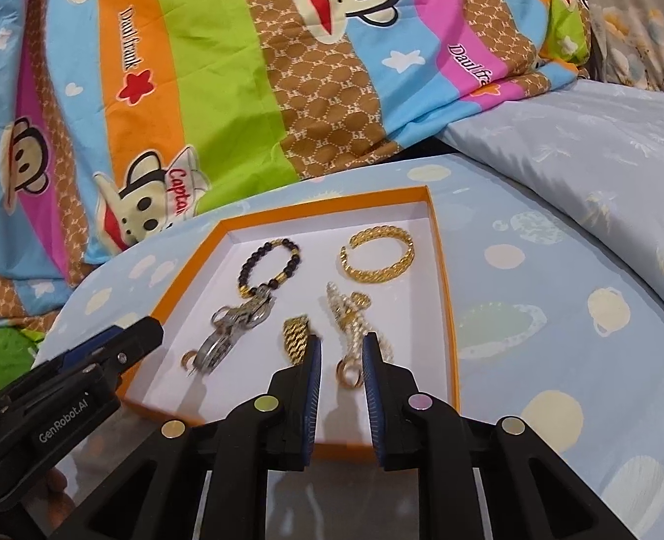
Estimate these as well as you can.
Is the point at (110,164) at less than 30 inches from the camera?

yes

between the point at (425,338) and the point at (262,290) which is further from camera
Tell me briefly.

The point at (262,290) is farther.

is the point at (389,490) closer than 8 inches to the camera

yes

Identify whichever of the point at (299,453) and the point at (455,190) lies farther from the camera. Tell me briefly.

It's the point at (455,190).

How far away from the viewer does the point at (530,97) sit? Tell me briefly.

I'd say 15.1 inches.

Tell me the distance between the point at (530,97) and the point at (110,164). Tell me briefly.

Close to 27.5 inches.

